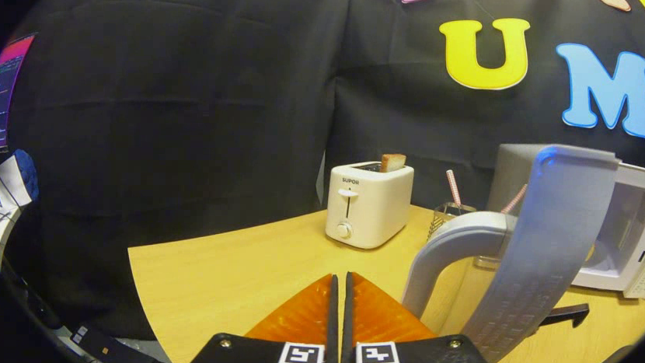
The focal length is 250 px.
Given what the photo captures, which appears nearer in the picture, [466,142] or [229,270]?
[229,270]

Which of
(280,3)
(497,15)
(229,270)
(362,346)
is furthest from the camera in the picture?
(280,3)

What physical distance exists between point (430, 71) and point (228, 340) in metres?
0.868

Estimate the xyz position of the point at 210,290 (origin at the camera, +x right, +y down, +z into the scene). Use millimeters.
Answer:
(-160, 174, 303)

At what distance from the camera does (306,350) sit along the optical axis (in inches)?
2.68

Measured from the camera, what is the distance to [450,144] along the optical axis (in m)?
0.690

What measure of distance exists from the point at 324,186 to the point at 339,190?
617 mm

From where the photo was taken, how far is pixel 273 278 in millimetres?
358

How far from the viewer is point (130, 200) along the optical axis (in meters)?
0.600

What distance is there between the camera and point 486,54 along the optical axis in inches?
21.77

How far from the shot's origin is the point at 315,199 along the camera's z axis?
1.050m

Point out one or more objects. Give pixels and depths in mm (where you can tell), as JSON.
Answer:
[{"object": "wooden table", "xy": [215, 282], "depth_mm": 323}, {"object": "curved grey handle", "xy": [444, 253]}]

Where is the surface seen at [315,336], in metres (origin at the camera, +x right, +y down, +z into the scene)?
(-0.005, 0.070, 0.083)

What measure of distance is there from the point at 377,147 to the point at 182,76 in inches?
27.62

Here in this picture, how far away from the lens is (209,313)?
255 mm

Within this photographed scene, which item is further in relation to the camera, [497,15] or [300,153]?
[300,153]

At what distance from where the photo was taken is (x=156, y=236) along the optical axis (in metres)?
0.674

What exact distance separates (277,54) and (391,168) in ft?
2.088
